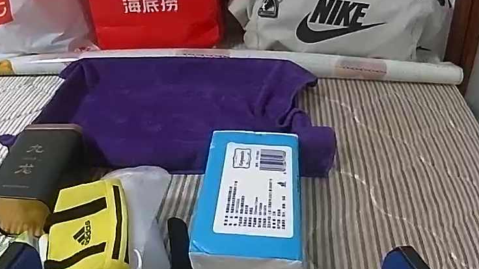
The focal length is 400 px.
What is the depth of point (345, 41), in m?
0.596
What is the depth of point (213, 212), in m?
0.330
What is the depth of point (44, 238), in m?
0.325
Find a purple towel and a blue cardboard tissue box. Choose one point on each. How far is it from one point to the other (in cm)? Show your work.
Purple towel: pixel (140, 110), depth ~ 54.9 cm
Blue cardboard tissue box: pixel (245, 236), depth ~ 30.7 cm
Difference in the image plane ~ 16.8 cm
Depth difference = 54.9 - 30.7 = 24.2 cm
Total distance = sqrt(difference in the image plane**2 + depth difference**2) = sqrt(16.8**2 + 24.2**2) = 29.5 cm
